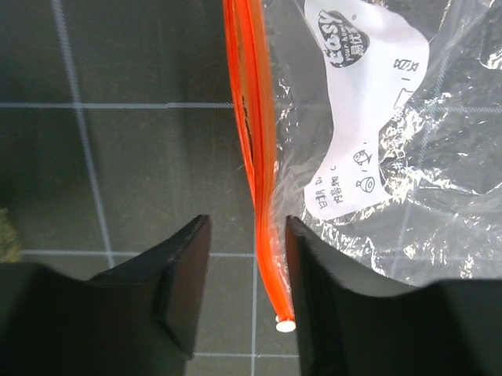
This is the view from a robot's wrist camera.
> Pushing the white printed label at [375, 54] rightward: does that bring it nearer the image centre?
no
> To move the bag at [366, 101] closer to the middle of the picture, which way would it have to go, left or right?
left
